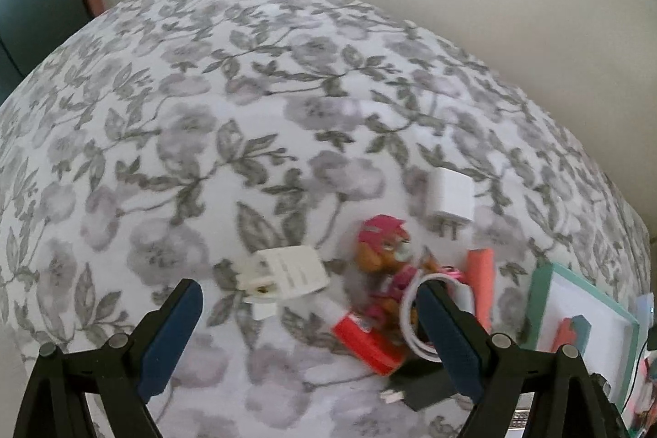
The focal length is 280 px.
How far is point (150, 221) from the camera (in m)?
0.208
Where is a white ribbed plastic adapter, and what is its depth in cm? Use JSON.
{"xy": [284, 274], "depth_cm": 15.3}
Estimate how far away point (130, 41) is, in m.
0.319
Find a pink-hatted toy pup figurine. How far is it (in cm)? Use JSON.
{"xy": [384, 257], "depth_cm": 18.1}
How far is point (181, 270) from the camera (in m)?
0.194
